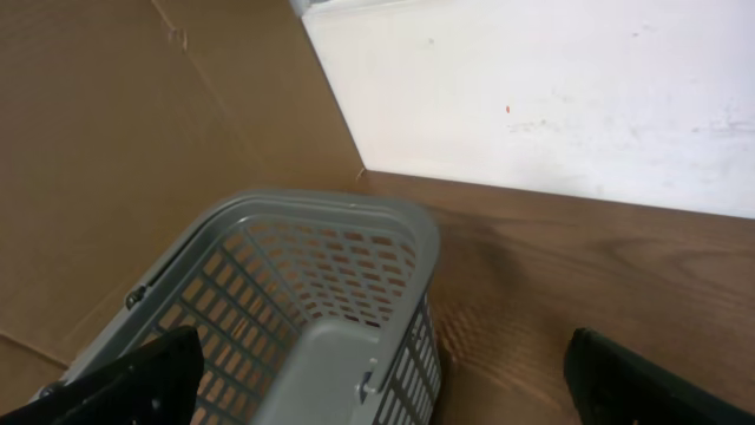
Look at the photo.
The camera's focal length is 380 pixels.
What is the distance that the fingertips are from the grey basket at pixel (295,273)?
(1) 71 cm
(2) 45 cm
(2) 45 cm
